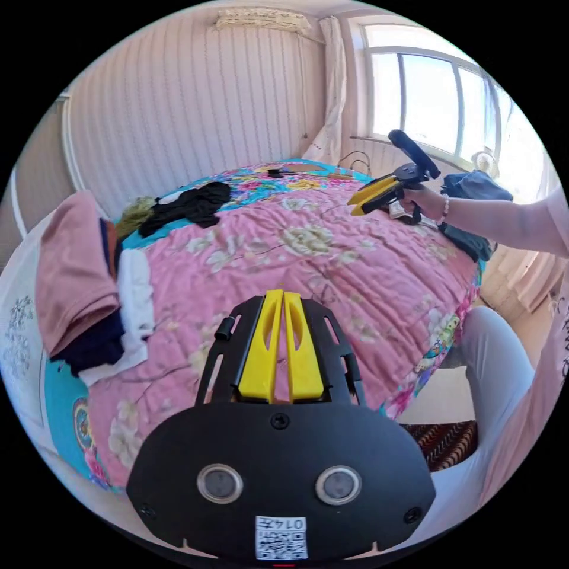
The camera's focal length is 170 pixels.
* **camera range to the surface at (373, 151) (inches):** 46.8
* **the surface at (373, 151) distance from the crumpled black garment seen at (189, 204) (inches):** 69.0
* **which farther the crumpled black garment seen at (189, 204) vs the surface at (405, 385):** crumpled black garment seen at (189, 204)
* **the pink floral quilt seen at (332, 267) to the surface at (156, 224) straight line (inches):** 32.5
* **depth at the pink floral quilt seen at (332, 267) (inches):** 15.0
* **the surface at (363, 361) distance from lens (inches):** 9.9
